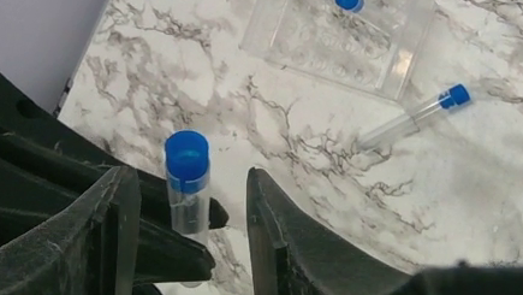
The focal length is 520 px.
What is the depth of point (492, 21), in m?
0.345
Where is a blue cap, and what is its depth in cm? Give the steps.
Pixel: (186, 148)
Opposite edges: (186, 130), (186, 192)
Apparent size = 192 - 130 = 62 px
Physical size ≈ 1.8 cm
Depth = focal length * physical size / apparent size = 520 * 1.8 / 62 = 15.1 cm
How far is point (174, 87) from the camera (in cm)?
53.0
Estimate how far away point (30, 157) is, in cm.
17.5
